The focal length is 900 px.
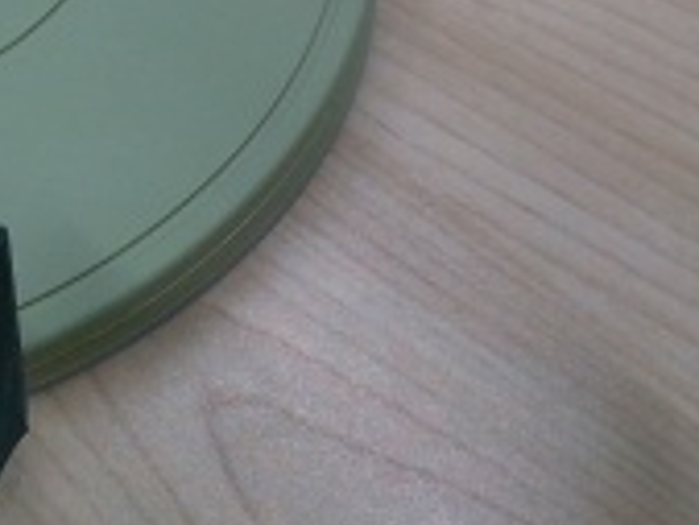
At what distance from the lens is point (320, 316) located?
0.406 feet

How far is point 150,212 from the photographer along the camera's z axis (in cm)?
11.4

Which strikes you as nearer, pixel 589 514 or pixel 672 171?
pixel 589 514

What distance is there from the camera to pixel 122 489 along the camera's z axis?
112 mm

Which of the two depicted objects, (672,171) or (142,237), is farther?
(672,171)

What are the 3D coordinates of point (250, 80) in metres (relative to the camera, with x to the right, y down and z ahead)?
(-0.014, -0.025, 0.122)

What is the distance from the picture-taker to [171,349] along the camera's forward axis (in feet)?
0.393

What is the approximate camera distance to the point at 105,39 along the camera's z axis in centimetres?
12.3

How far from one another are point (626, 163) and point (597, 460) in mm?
46

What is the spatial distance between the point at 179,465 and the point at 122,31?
6.0cm

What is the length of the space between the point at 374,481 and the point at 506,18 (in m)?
0.079

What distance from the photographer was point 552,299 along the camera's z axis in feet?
0.419

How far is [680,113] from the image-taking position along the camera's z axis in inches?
5.61

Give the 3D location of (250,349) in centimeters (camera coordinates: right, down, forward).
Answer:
(-1.3, 1.1, 12.1)

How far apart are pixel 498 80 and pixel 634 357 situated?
48mm

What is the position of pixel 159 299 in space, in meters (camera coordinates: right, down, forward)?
(-0.025, 0.005, 0.116)

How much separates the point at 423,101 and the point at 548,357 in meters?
0.044

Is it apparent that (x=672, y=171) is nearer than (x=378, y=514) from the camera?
No

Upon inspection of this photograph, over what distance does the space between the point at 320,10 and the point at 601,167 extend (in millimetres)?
49

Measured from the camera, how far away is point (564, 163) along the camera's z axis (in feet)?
0.449

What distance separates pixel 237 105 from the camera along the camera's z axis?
4.75 inches
